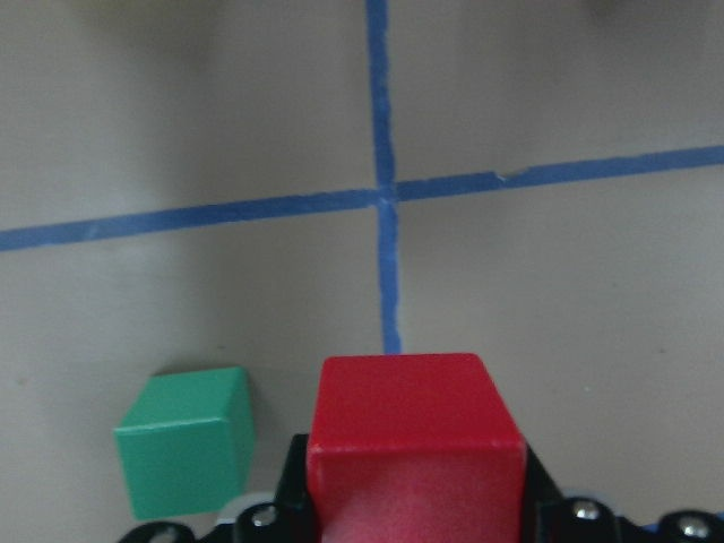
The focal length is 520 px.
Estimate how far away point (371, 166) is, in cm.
25.2
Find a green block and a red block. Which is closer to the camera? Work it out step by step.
Green block: pixel (184, 438), depth: about 22.8 cm
Red block: pixel (415, 453), depth: about 11.7 cm
Compare the depths: 11.7 < 22.8
Answer: red block
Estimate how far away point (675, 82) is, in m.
0.255
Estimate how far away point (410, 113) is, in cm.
24.7
